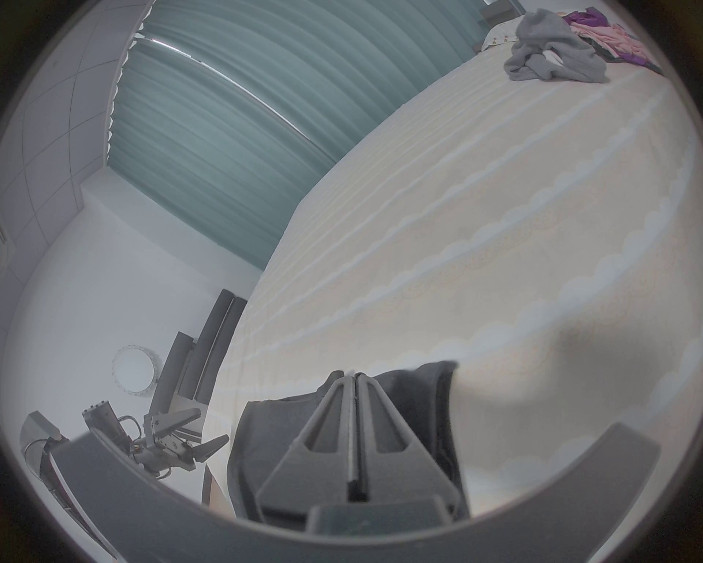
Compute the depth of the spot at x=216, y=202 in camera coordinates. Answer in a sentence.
It's about 158.1 centimeters away.

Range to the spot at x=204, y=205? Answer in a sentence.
Its depth is about 159.8 centimeters.

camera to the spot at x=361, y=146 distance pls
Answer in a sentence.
It's about 83.2 centimeters away.

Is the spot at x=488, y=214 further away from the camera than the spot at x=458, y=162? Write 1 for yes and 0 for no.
0

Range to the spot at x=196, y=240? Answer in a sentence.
That's 178.5 centimeters.

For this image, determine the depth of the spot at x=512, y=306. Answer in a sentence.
The spot at x=512, y=306 sits about 9.2 centimeters away.

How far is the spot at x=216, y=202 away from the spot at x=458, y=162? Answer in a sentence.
It comes to 213.6 centimeters.

